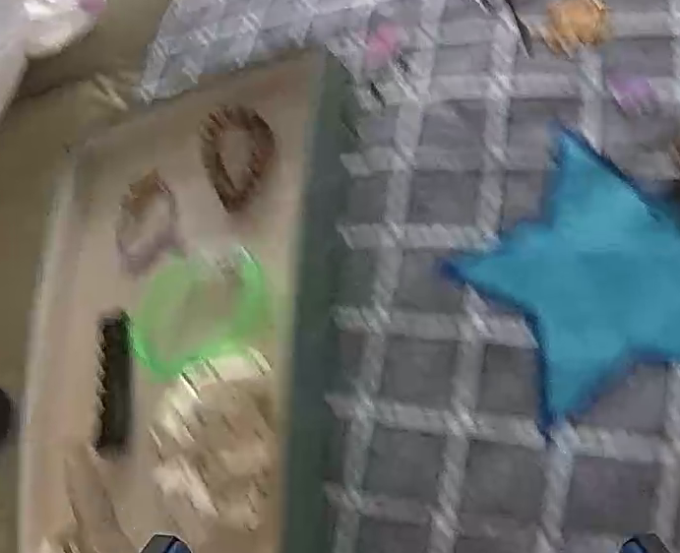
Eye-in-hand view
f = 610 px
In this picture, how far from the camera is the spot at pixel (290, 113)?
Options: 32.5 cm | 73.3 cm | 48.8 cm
32.5 cm
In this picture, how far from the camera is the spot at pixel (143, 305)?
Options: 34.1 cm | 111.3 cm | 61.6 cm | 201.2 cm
34.1 cm
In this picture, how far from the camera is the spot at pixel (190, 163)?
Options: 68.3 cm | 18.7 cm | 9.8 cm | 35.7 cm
35.7 cm
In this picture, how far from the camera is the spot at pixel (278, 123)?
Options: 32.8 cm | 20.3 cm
32.8 cm
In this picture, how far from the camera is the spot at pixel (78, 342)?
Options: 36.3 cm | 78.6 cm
36.3 cm
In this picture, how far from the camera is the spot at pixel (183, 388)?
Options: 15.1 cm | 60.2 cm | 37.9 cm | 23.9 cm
23.9 cm
